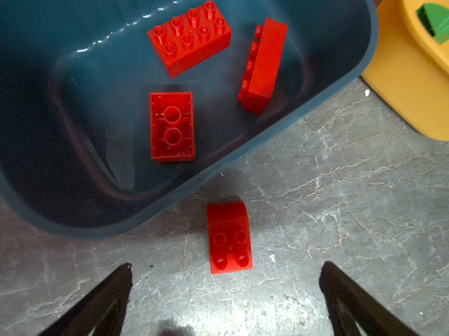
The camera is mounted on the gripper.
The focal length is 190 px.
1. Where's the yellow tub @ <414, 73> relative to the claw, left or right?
right
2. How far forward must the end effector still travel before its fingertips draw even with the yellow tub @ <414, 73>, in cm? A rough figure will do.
10 cm
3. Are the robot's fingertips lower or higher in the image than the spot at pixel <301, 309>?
higher
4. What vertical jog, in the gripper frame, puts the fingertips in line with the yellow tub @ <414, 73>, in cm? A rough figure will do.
8 cm up
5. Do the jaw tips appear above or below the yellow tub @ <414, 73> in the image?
below
